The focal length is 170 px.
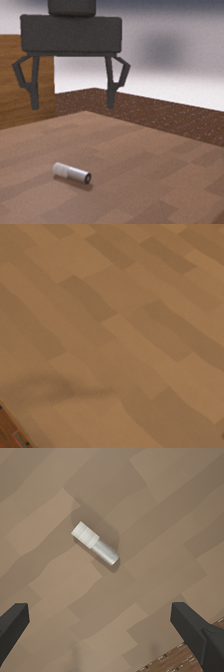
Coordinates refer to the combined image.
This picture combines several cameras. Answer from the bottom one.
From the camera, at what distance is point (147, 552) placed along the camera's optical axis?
0.255 meters

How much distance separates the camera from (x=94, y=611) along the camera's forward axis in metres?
0.275

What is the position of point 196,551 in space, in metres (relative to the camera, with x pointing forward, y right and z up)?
(0.261, 0.123, 0.012)

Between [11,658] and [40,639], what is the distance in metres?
0.068

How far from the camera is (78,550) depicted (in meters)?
0.246

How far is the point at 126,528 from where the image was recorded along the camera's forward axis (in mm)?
242

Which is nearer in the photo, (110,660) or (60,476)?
(60,476)

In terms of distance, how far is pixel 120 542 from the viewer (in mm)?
248

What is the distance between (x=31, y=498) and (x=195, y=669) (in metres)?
1.899

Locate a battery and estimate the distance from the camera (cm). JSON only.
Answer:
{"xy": [96, 544], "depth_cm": 22.4}

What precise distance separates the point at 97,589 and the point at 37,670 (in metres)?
0.190

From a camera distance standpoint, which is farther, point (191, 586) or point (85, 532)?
point (191, 586)

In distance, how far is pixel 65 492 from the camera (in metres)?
0.223

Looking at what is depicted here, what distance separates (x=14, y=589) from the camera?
25.4 centimetres

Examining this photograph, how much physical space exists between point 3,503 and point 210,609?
347 millimetres

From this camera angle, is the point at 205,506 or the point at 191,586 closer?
the point at 205,506

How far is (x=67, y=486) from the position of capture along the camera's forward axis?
0.725 feet

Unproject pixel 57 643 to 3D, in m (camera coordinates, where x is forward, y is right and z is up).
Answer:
(0.287, -0.093, -0.141)
